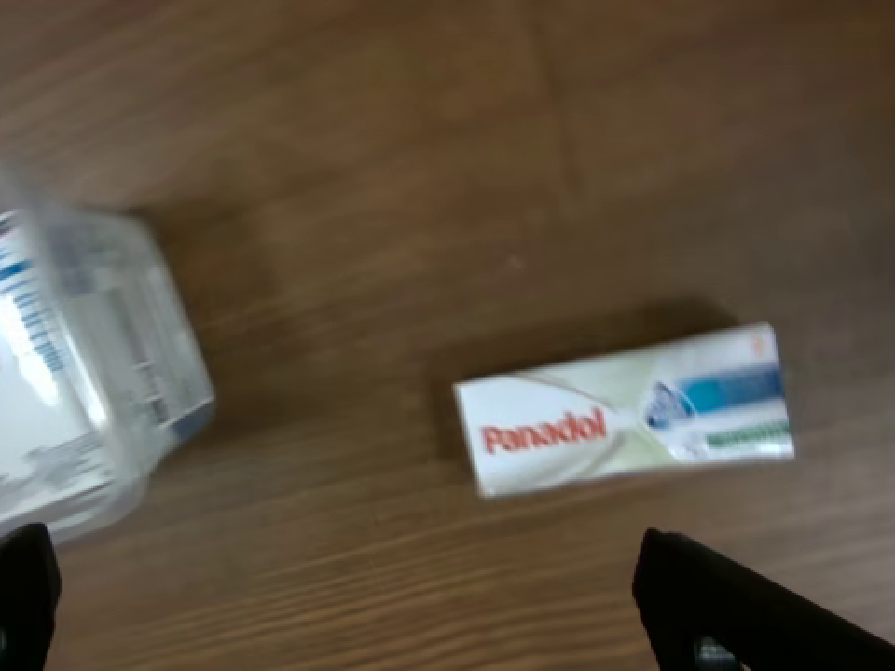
> I'm about to grab the white Panadol box at x=627, y=410. How wide is it?
4.7 cm
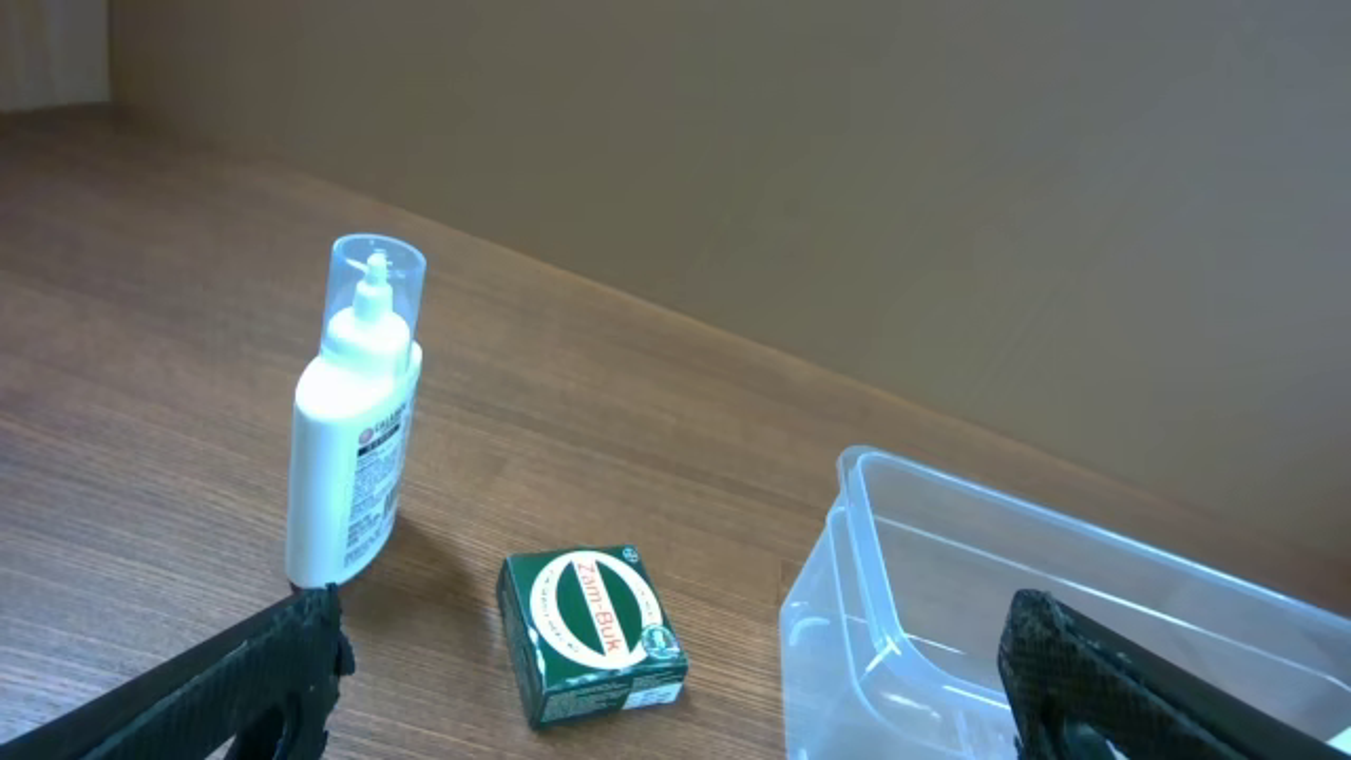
> I'm about to grab the small green box at x=592, y=630. How wide is it?
6.4 cm
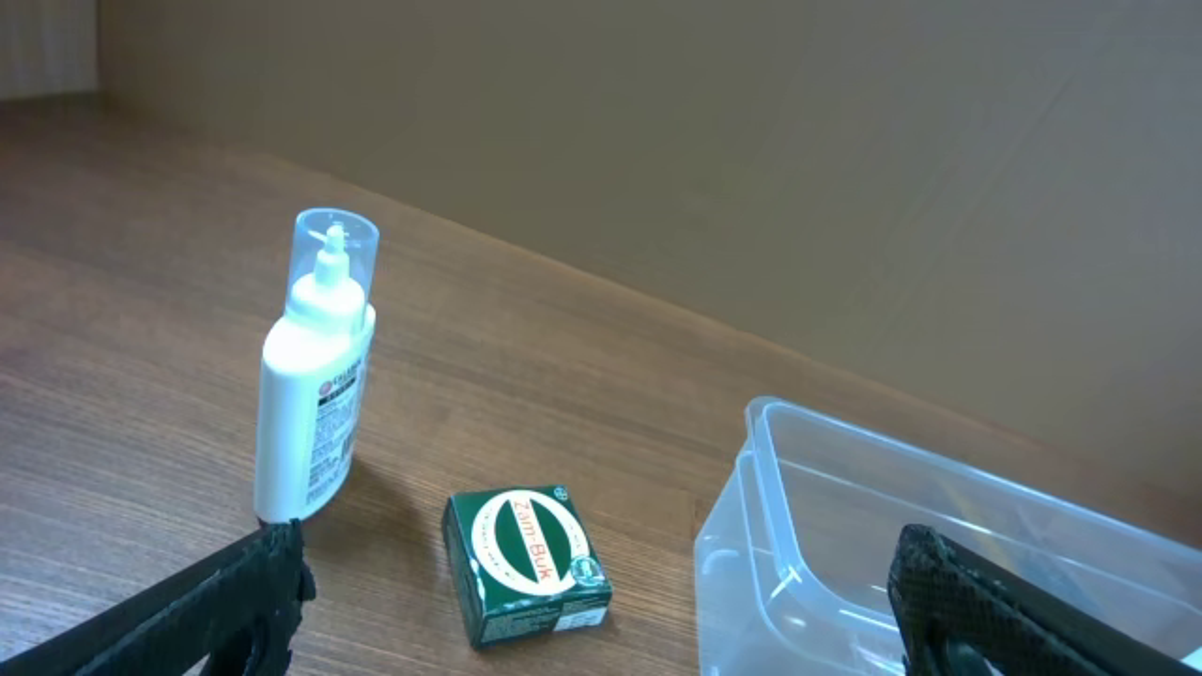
> I'm about to grab the green box at x=528, y=566. How wide is it?
6.4 cm
